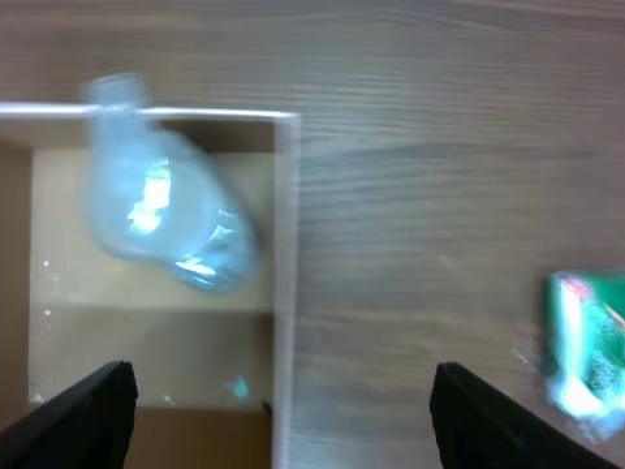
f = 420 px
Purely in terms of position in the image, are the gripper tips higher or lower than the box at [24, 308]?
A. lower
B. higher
A
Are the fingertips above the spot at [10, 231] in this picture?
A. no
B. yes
A
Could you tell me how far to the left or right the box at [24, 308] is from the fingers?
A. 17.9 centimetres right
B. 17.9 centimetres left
B
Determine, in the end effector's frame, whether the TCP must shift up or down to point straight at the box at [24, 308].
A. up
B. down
B
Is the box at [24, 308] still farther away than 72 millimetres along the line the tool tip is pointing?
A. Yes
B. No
A
